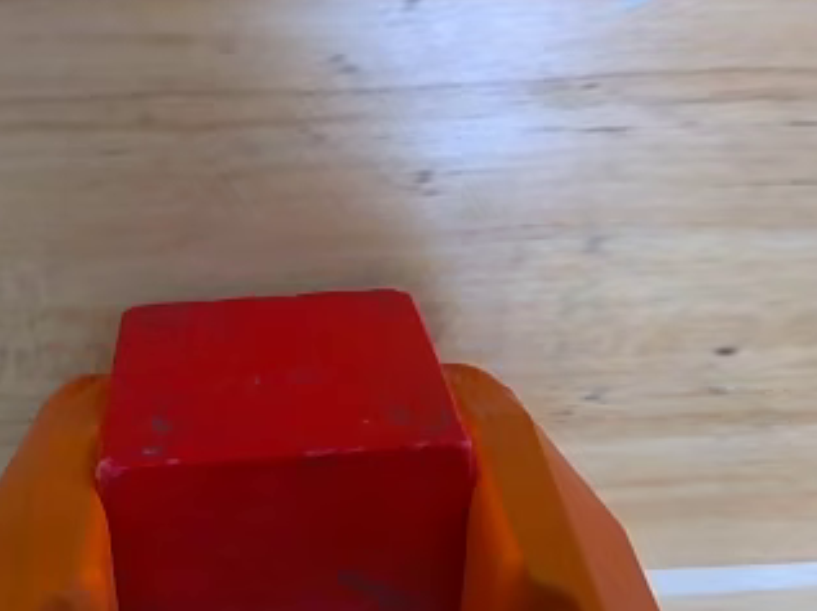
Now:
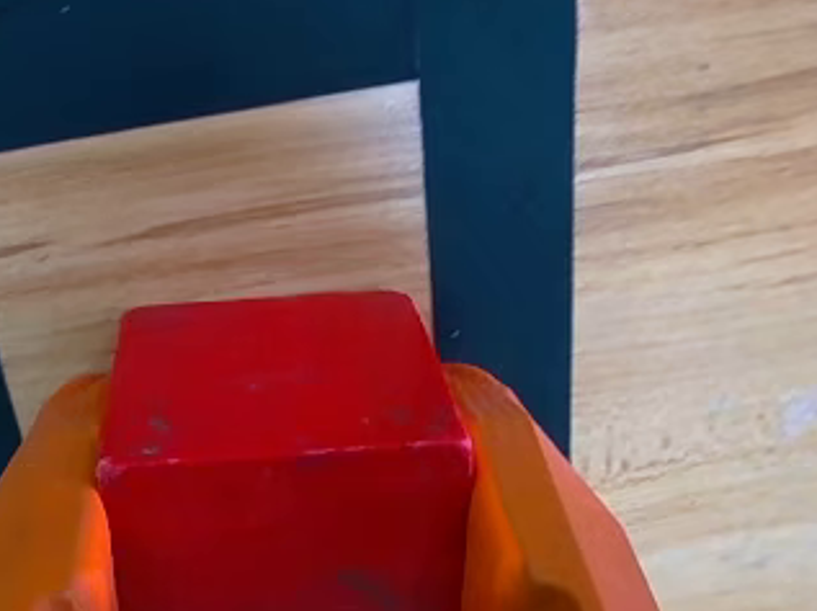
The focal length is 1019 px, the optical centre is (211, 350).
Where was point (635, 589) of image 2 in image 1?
on the gripper
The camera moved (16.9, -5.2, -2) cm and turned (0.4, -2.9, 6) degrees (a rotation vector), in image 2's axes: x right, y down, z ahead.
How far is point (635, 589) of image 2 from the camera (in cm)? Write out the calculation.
In image 1: it moves with the camera, so can't triangulate
Depth ≈ 9.8 cm
